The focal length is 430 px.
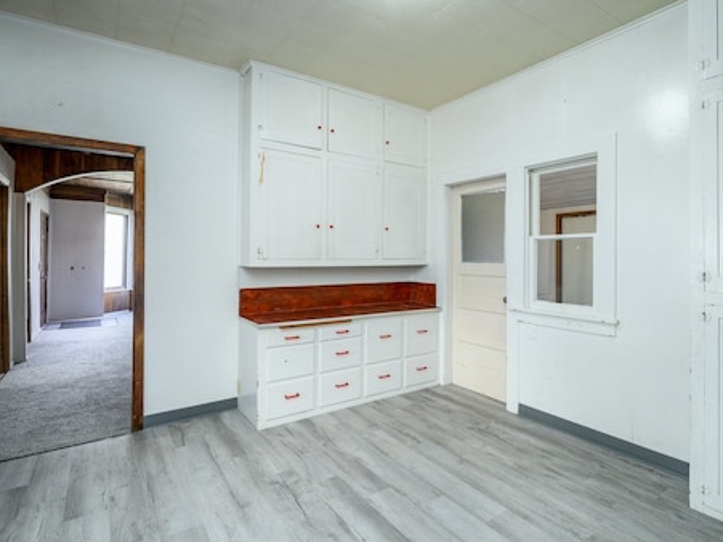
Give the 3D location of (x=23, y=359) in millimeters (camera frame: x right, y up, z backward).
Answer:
(-4035, -1055, -5878)

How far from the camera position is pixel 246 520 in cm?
230

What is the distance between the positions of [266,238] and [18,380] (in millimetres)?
3354

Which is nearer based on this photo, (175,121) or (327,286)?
(175,121)

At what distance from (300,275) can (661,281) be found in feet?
9.69

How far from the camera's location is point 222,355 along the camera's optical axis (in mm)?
3787

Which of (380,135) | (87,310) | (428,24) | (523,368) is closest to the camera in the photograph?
(428,24)

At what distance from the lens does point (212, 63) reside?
3598 millimetres

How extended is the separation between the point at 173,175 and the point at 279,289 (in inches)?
49.7

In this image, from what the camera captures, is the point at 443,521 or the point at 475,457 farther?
the point at 475,457

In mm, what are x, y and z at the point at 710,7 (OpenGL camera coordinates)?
(1811, 1369, -1904)

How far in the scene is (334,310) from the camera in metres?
4.12

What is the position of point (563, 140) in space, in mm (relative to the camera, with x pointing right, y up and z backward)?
(1538, 993, -2996)

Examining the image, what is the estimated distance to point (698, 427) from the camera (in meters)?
2.05

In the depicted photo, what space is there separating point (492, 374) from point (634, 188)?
207 cm

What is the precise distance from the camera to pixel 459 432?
318 centimetres

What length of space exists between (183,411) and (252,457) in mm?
980

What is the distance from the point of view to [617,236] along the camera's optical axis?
8.81 feet

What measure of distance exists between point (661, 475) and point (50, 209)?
1043 centimetres

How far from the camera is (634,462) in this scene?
257cm

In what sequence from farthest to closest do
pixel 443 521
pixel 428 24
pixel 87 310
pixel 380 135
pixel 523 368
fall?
pixel 87 310
pixel 380 135
pixel 523 368
pixel 428 24
pixel 443 521

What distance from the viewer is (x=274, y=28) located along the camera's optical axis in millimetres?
2924

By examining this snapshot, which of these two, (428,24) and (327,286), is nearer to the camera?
(428,24)
